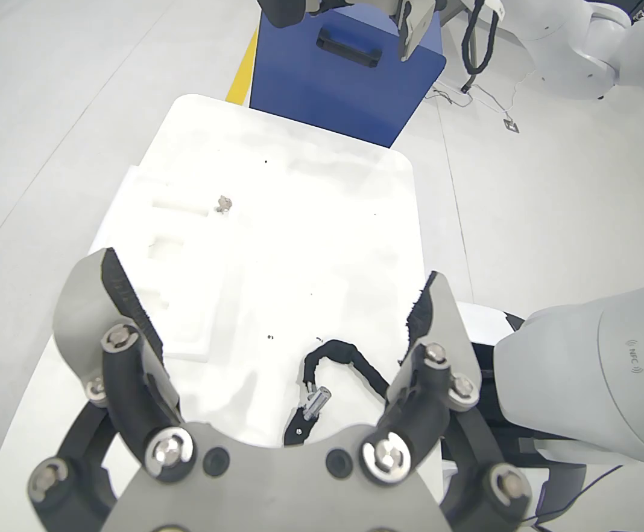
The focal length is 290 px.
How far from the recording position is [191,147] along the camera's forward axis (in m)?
0.569

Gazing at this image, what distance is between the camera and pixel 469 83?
2380mm

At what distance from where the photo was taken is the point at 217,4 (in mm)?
1912

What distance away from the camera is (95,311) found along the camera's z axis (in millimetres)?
77

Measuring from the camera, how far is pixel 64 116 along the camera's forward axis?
1158mm

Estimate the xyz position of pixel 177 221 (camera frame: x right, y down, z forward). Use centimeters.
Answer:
(-24.1, -7.5, 45.3)

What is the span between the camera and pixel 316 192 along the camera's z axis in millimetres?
622

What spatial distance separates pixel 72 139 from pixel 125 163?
11.20 inches

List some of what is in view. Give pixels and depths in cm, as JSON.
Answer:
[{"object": "small metal key", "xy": [222, 205], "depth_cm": 49.1}, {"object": "blue cabinet", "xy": [345, 69], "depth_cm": 64.9}]

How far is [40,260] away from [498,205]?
2.364m

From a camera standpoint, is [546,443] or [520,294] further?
[520,294]

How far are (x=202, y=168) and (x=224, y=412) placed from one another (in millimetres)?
447

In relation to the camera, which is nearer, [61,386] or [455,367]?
[455,367]

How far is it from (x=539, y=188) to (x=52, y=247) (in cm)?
283.2

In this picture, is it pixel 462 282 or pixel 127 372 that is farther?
pixel 462 282

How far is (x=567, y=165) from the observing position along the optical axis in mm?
2407

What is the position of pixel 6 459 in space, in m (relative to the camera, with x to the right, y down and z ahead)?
(-0.372, 0.234, 0.269)

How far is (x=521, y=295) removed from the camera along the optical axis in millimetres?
1617
